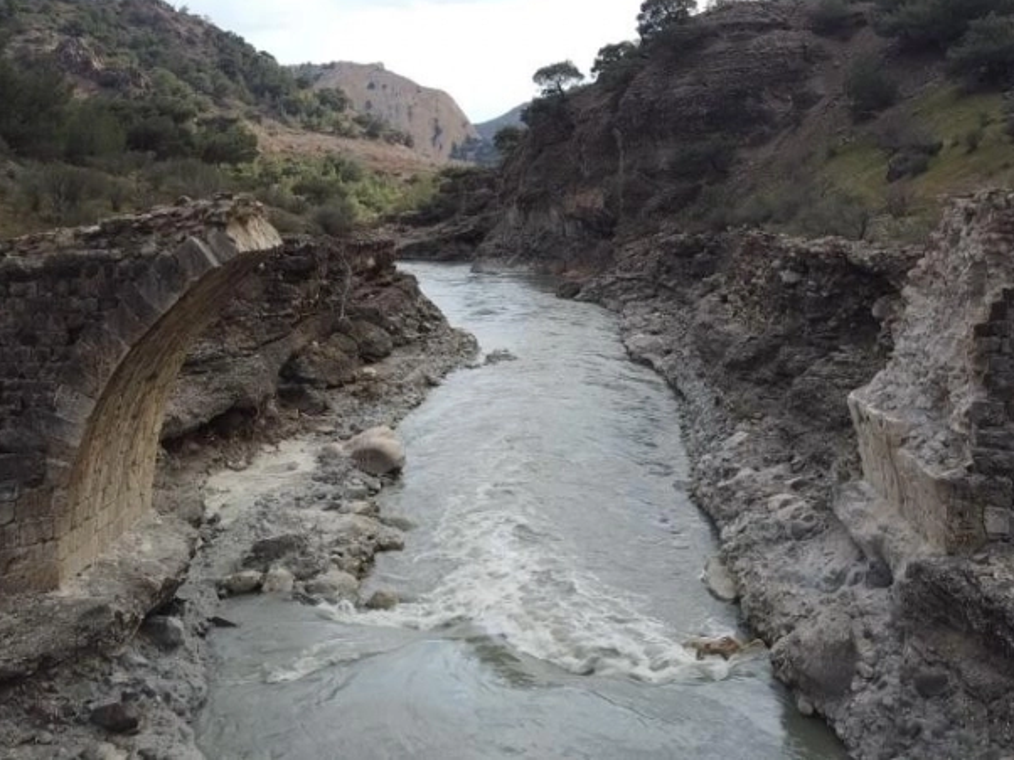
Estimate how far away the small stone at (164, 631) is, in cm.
809.4
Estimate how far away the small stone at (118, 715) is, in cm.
672.3
